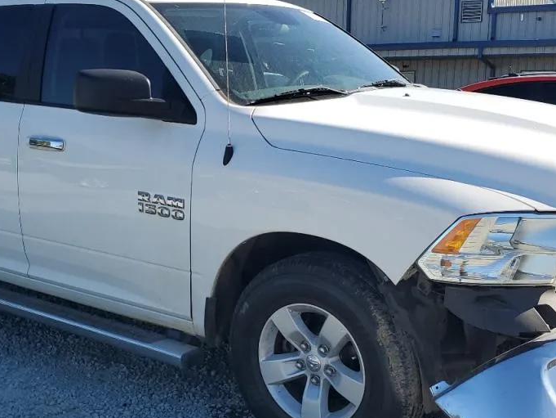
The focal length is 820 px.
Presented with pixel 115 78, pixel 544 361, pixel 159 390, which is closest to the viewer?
pixel 544 361

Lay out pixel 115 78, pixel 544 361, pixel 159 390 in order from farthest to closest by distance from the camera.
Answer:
pixel 159 390 → pixel 115 78 → pixel 544 361

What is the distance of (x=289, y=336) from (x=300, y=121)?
0.93 metres

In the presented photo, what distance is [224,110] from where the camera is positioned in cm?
372

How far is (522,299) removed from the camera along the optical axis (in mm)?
3011

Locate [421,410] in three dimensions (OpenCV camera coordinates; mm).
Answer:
(588, 823, 3347)

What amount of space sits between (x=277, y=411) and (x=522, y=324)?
120cm

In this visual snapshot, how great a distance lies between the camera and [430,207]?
3.06m

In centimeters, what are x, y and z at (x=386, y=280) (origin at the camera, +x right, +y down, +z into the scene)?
(43, 29, 327)

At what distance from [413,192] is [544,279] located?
1.87ft

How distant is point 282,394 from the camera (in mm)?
3636

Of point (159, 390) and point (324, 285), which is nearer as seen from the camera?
point (324, 285)

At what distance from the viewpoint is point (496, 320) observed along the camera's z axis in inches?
118

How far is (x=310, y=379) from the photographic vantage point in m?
3.53

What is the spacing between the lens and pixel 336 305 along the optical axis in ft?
10.9

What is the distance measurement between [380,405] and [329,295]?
485mm

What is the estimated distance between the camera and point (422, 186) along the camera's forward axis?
3.12m

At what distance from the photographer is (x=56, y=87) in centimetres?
442

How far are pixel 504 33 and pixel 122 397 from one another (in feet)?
75.1

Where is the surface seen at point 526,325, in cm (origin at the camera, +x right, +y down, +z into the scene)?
(89, 42, 297)

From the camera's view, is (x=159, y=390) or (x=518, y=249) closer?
(x=518, y=249)

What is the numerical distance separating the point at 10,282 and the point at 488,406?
9.78ft

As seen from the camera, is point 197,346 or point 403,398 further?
point 197,346
